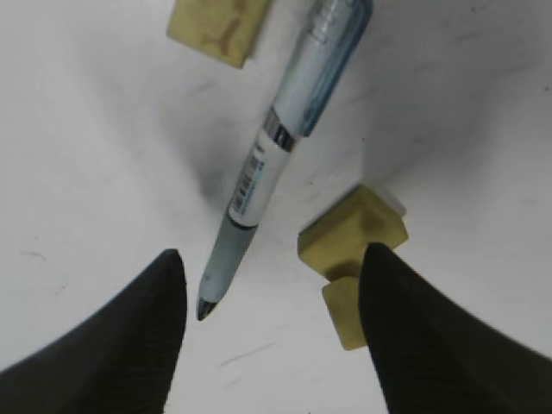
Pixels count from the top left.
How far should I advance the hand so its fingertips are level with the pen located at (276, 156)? ~2.9 cm.
